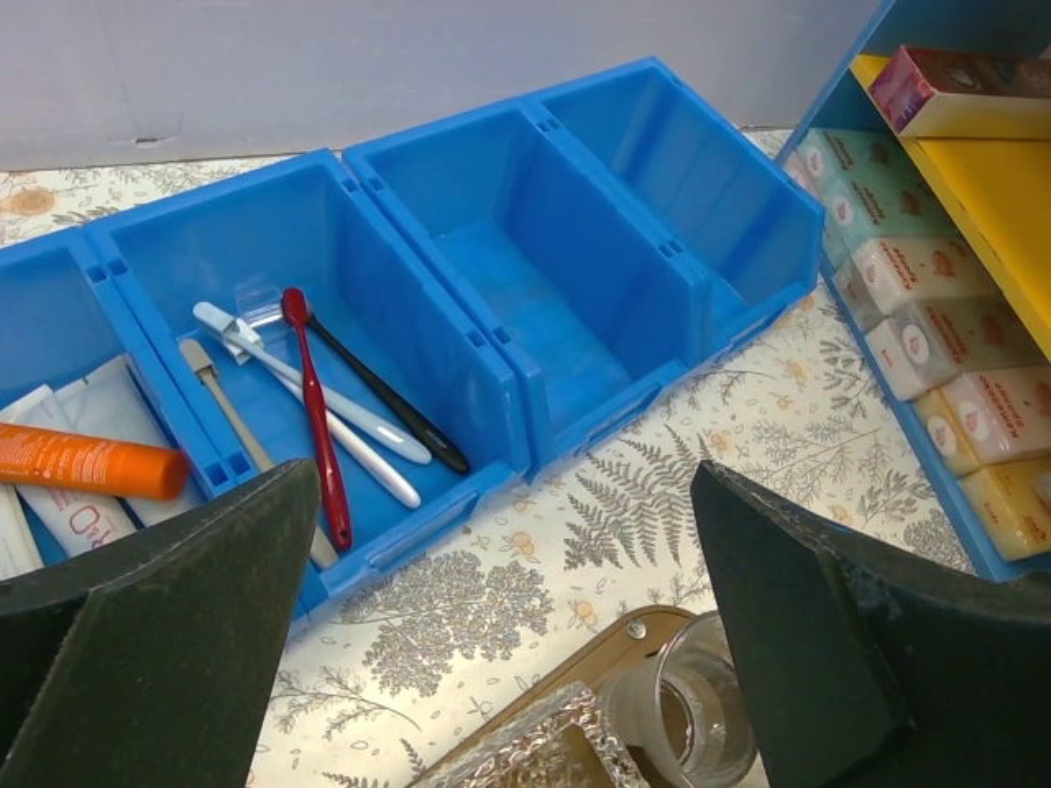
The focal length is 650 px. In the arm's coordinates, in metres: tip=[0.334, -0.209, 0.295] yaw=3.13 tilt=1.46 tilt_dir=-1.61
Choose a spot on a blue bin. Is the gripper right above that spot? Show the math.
Blue bin: pixel (293, 222)
Spot straight below the gripper: (398, 680)
Error right in the picture ≈ -0.105 m
Error up in the picture ≈ 0.261 m
Picture right, in the arm's axes = (cos(yaw), sin(yaw)) = (cos(3.13), sin(3.13)) = (-1.000, 0.012)
Picture up, in the arm's axes = (-sin(yaw), cos(yaw)) = (-0.012, -1.000)
Move = error right × picture right + error up × picture up = -0.105 × (-1.000, 0.012) + 0.261 × (-0.012, -1.000) = (0.102, -0.262) m
New position = tip + move = (0.334, -0.209) + (0.102, -0.262) = (0.436, -0.471) m
Length of the move = √(0.102² + (-0.262)²) = 0.281 m
Lined up (within 0.02 m)? 0.281 ≥ 0.02, so no
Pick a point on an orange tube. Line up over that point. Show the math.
Orange tube: pixel (45, 458)
Spot straight below the gripper: (398, 680)
Error right in the picture ≈ -0.202 m
Error up in the picture ≈ 0.091 m
Picture right, in the arm's axes = (cos(yaw), sin(yaw)) = (cos(3.13), sin(3.13)) = (-1.000, 0.012)
Picture up, in the arm's axes = (-sin(yaw), cos(yaw)) = (-0.012, -1.000)
Move = error right × picture right + error up × picture up = -0.202 × (-1.000, 0.012) + 0.091 × (-0.012, -1.000) = (0.201, -0.093) m
New position = tip + move = (0.334, -0.209) + (0.201, -0.093) = (0.535, -0.302) m
Length of the move = √(0.201² + (-0.093)²) = 0.221 m
Already lined up (within 0.02 m)? 0.221 ≥ 0.02, so no
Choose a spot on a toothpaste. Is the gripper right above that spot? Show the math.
Toothpaste: pixel (104, 406)
Spot straight below the gripper: (398, 680)
Error right in the picture ≈ -0.199 m
Error up in the picture ≈ 0.144 m
Picture right, in the arm's axes = (cos(yaw), sin(yaw)) = (cos(3.13), sin(3.13)) = (-1.000, 0.012)
Picture up, in the arm's axes = (-sin(yaw), cos(yaw)) = (-0.012, -1.000)
Move = error right × picture right + error up × picture up = -0.199 × (-1.000, 0.012) + 0.144 × (-0.012, -1.000) = (0.197, -0.146) m
New position = tip + move = (0.334, -0.209) + (0.197, -0.146) = (0.531, -0.355) m
Length of the move = √(0.197² + (-0.146)²) = 0.245 m
Lined up (within 0.02 m)? 0.245 ≥ 0.02, so no
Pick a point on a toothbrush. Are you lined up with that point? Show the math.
Toothbrush: pixel (293, 304)
Spot straight below the gripper: (398, 680)
Error right in the picture ≈ -0.100 m
Error up in the picture ≈ 0.227 m
Picture right, in the arm's axes = (cos(yaw), sin(yaw)) = (cos(3.13), sin(3.13)) = (-1.000, 0.012)
Picture up, in the arm's axes = (-sin(yaw), cos(yaw)) = (-0.012, -1.000)
Move = error right × picture right + error up × picture up = -0.100 × (-1.000, 0.012) + 0.227 × (-0.012, -1.000) = (0.097, -0.228) m
New position = tip + move = (0.334, -0.209) + (0.097, -0.228) = (0.431, -0.437) m
Length of the move = √(0.097² + (-0.228)²) = 0.248 m
Lined up (within 0.02 m)? 0.248 ≥ 0.02, so no
